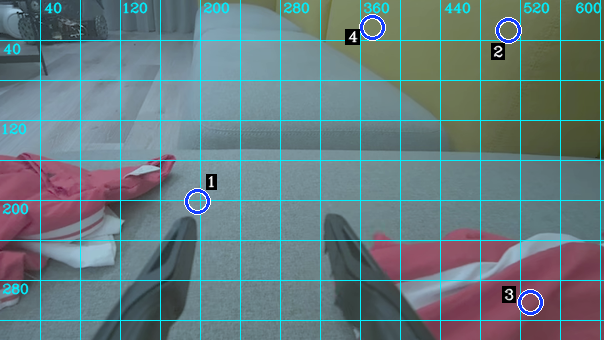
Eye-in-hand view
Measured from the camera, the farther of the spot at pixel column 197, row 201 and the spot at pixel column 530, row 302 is the spot at pixel column 197, row 201.
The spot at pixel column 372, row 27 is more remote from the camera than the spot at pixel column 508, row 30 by 503 mm.
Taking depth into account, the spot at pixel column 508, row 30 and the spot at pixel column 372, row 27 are 569 mm apart.
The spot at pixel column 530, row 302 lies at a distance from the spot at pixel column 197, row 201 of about 273 mm.
